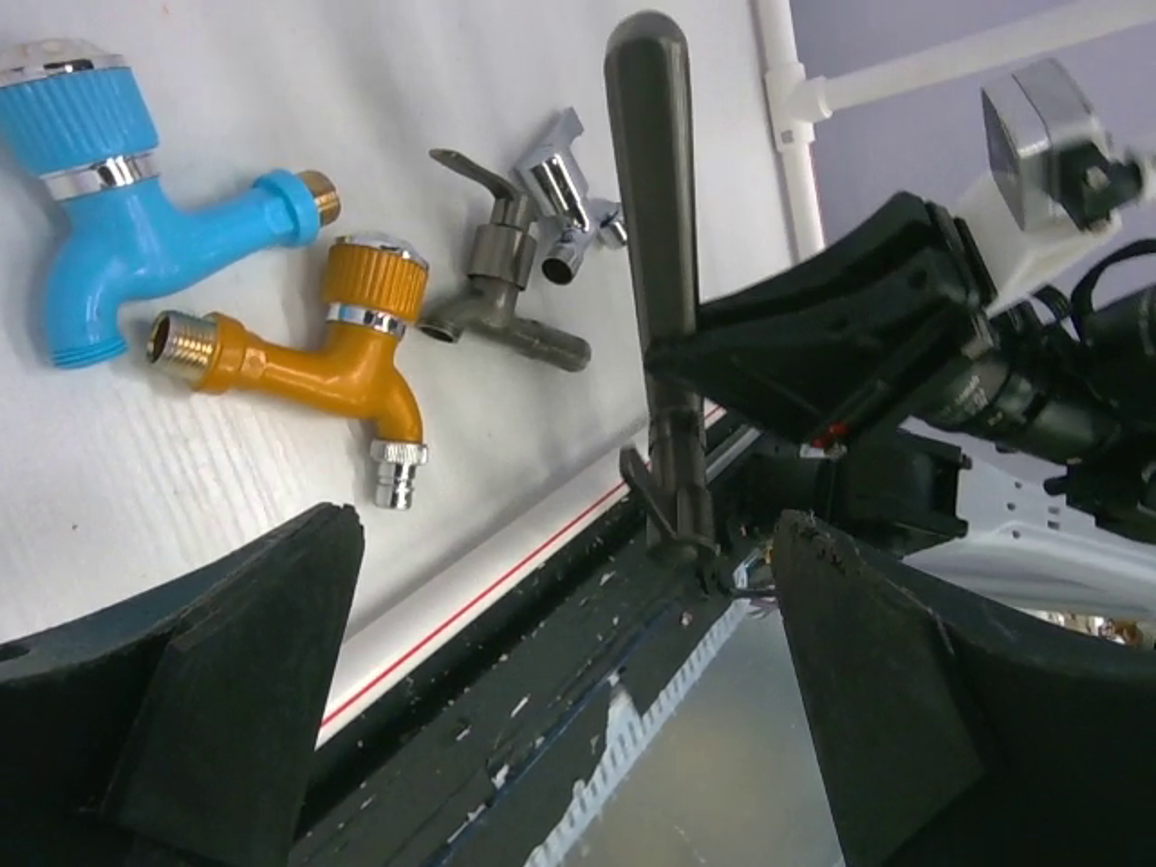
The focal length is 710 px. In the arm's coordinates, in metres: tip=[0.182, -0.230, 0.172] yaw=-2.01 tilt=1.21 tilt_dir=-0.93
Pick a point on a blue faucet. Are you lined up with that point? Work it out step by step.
Blue faucet: pixel (78, 127)
Spot straight below the gripper: (216, 516)
Gap right in the picture ≈ -0.058 m
Gap up in the picture ≈ 0.107 m
Picture right, in the arm's axes = (cos(yaw), sin(yaw)) = (cos(-2.01), sin(-2.01)) = (-0.425, -0.905)
Picture up, in the arm's axes = (-sin(yaw), cos(yaw)) = (0.905, -0.425)
Move = gap right × picture right + gap up × picture up = -0.058 × (-0.425, -0.905) + 0.107 × (0.905, -0.425) = (0.121, 0.007) m
Target = tip + move = (0.182, -0.230) + (0.121, 0.007) = (0.303, -0.223) m
Distance to move = √(0.121² + 0.007²) = 0.121 m
Lined up (within 0.02 m)? 0.121 ≥ 0.02, so no
